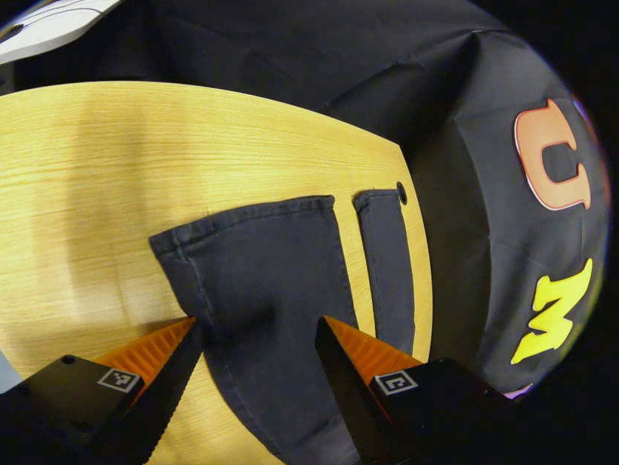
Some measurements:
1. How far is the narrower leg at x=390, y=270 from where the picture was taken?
351 millimeters
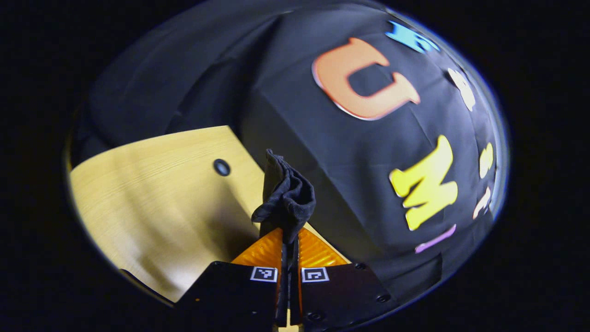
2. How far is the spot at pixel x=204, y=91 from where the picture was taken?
447 millimeters
